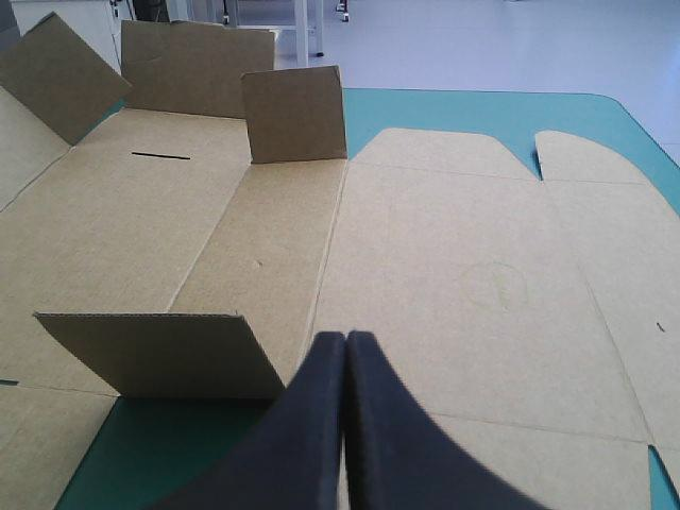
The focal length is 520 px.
What is the projected distance from the fingertips to the brown box at <458, 288> along the approach direction, in cm?
Answer: That'd be 22 cm.
What left-right shift would put the TCP in line with the brown box at <458, 288>, in cm?
Answer: Close to 8 cm to the right.
